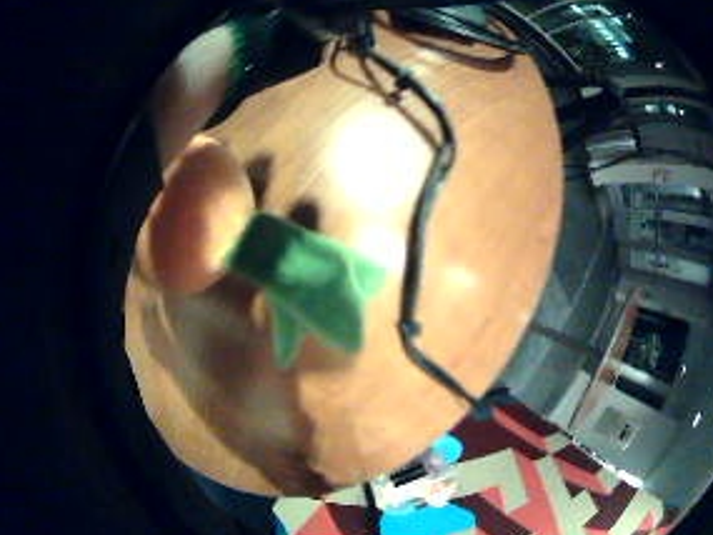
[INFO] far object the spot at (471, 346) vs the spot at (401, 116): The spot at (471, 346).
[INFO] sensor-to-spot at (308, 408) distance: 4.5 inches.
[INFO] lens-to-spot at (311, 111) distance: 3.6 inches.
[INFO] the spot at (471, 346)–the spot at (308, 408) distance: 4.7 inches.
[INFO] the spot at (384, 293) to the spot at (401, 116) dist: 4.0 inches.
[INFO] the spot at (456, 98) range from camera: 3.7 inches.
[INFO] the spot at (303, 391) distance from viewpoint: 4.4 inches.
